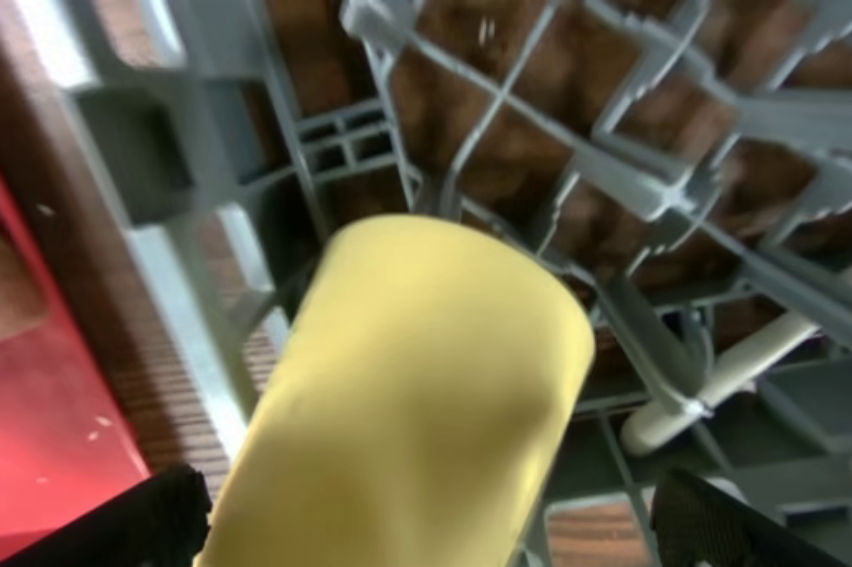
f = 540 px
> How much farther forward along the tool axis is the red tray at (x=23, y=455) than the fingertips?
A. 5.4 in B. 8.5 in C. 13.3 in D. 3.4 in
A.
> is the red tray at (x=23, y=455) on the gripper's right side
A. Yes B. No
B.
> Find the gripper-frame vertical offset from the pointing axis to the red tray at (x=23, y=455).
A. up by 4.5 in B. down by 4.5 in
B.
